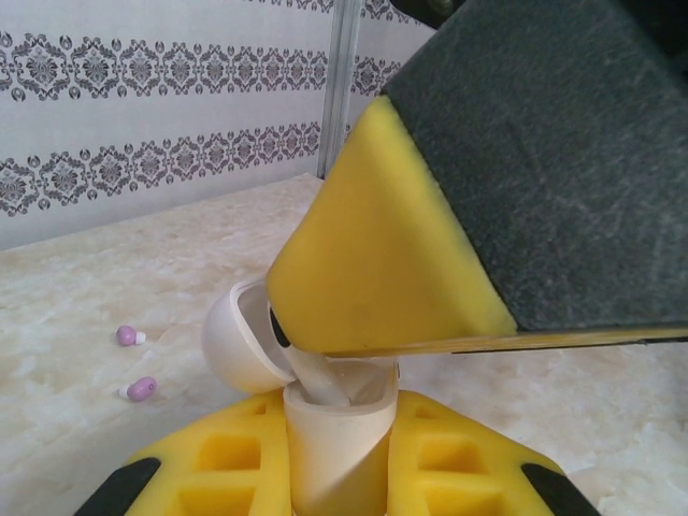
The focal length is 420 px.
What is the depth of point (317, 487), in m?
0.073
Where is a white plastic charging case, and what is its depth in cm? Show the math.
Position in the image: (242, 352)
Opposite edges: (227, 293), (257, 392)
Size in pixels = sqrt((257 - 227)^2 + (392 - 293)^2) = 103 px
Actual size ≈ 1.9 cm
Depth = focal length * actual size / size in pixels = 420 * 1.9 / 103 = 7.7 cm
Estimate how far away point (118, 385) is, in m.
0.356
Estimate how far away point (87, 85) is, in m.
0.525
